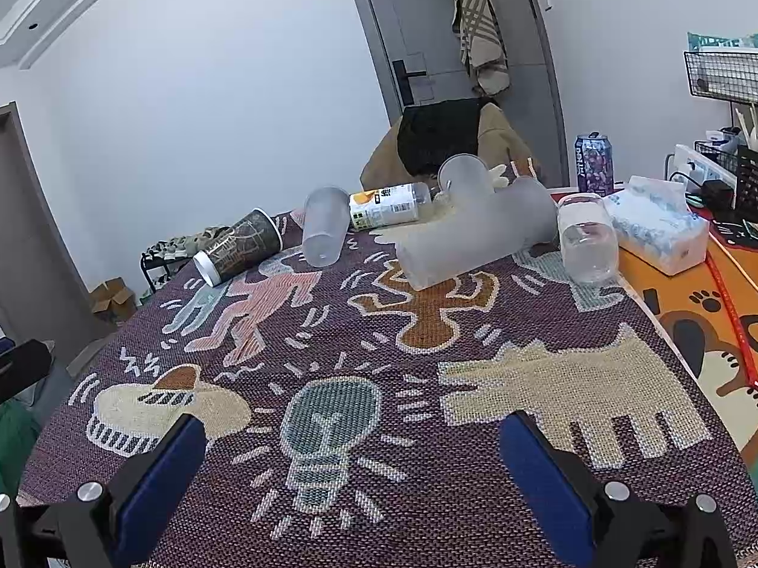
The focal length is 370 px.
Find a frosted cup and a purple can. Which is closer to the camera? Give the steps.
Frosted cup: at (328, 205), depth ≈ 58.3 cm
Purple can: at (593, 151), depth ≈ 44.7 cm
Depths: 44.7 < 58.3
Answer: purple can
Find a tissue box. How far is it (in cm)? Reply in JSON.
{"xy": [653, 221], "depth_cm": 30.4}
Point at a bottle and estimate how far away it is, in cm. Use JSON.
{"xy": [586, 235], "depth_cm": 30.6}
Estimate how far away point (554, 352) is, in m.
0.26
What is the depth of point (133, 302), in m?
2.49
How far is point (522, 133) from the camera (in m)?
1.58
